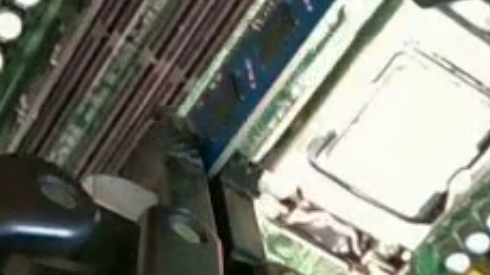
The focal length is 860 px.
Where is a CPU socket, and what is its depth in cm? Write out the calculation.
Pixel: (424, 102)
Edges: (342, 220), (476, 30)
Apparent span = √((476 - 342)² + (220 - 30)²) = 232 px
Real span ≈ 5.4 cm
Depth = focal length · real span / apparent span = 860 · 5.4 / 232 = 20.0 cm
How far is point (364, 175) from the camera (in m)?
0.21
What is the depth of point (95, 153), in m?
0.21
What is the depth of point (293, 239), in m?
0.22
